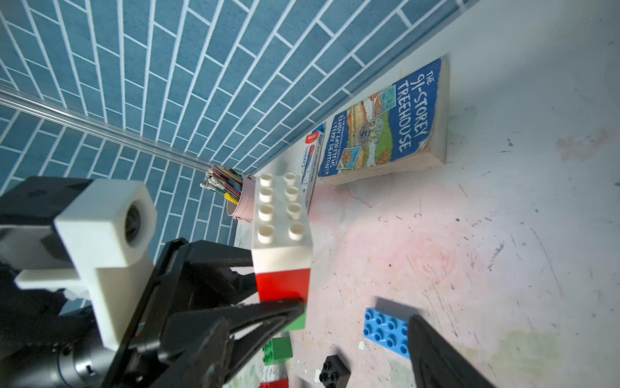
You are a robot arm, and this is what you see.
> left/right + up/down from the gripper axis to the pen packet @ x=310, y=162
Go 0.9 centimeters left and 5.7 centimeters down.
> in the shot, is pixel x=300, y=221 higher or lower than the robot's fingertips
Pixel x=300, y=221 is higher in the shot.
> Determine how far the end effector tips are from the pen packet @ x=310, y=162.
roughly 40.8 centimeters
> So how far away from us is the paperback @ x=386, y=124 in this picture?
Approximately 31.8 centimeters.
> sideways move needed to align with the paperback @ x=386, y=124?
Best guess: 10.3 centimeters right.
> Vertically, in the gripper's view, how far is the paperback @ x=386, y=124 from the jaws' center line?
Target offset 3.8 centimeters up.
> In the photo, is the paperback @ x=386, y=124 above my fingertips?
Yes.
